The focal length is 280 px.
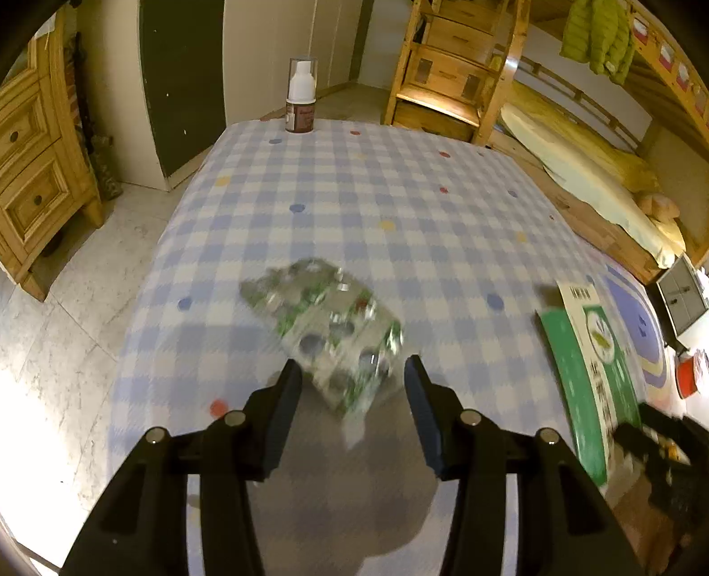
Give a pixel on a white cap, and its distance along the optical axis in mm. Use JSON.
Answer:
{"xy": [301, 98], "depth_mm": 246}

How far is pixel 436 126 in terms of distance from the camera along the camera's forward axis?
119.0 cm

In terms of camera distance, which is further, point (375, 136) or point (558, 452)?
point (375, 136)

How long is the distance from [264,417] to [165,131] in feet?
3.43

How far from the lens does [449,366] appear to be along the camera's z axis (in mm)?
139

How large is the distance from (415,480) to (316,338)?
8.2 cm

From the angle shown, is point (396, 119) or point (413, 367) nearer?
point (413, 367)

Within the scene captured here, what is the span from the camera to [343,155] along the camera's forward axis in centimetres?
25.9

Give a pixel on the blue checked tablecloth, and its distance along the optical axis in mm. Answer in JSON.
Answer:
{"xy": [376, 199], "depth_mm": 218}

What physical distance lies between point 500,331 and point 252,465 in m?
0.16

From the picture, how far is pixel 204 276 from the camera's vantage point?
5.96 inches

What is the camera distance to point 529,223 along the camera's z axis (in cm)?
24.8

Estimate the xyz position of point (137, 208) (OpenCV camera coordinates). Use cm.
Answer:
(-81.0, -31.0, 77.1)

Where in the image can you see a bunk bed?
(578,145)

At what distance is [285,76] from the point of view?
115.0cm

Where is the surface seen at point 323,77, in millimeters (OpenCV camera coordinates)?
(-215, -1484, 1518)

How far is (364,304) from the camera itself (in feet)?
0.46

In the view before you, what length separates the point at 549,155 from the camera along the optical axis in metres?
0.91

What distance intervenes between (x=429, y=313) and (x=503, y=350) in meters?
0.05

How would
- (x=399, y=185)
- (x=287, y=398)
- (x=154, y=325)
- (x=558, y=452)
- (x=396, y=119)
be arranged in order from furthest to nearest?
(x=396, y=119), (x=399, y=185), (x=154, y=325), (x=287, y=398), (x=558, y=452)
